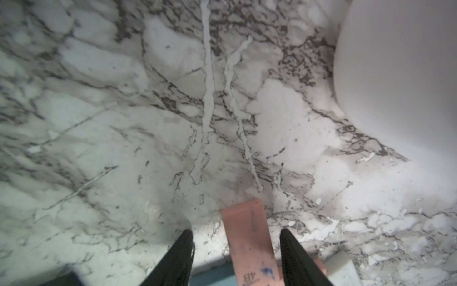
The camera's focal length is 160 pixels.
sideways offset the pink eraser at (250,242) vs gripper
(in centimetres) Close to 0.9 cm to the right.
